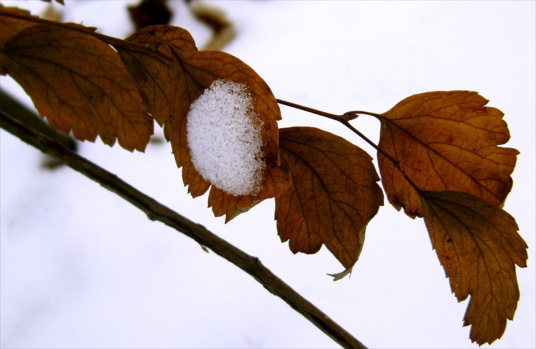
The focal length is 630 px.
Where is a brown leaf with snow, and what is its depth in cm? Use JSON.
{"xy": [179, 98], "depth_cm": 9.0}
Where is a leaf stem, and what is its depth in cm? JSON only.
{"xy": [357, 132], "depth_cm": 9.4}
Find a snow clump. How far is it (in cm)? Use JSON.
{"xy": [227, 138], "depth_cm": 9.1}
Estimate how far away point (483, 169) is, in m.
0.098
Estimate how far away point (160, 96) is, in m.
0.096
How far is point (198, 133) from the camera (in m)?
0.091
